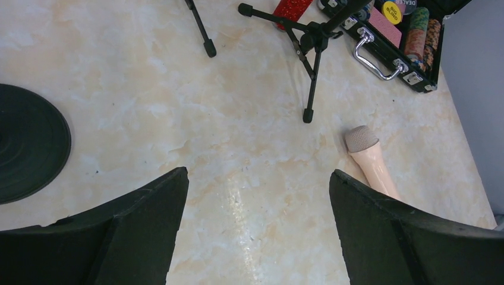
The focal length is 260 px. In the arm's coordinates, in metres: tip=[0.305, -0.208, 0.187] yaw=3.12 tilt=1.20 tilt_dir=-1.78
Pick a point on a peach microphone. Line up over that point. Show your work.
Peach microphone: at (371, 161)
Where the gripper would land: (192, 196)
Error right in the picture ≈ 0.260 m
Error up in the picture ≈ 0.059 m
Picture right, in the arm's axes = (cos(yaw), sin(yaw)) = (cos(3.12), sin(3.12)) = (-1.000, 0.022)
Picture up, in the arm's axes = (-sin(yaw), cos(yaw)) = (-0.022, -1.000)
Move = error right × picture right + error up × picture up = 0.260 × (-1.000, 0.022) + 0.059 × (-0.022, -1.000) = (-0.261, -0.053) m
Target = tip + move = (0.305, -0.208) + (-0.261, -0.053) = (0.044, -0.261) m
Distance to move = √((-0.261)² + (-0.053)²) = 0.266 m
Lined up to begin with (within 0.02 m)? 0.266 ≥ 0.02, so no
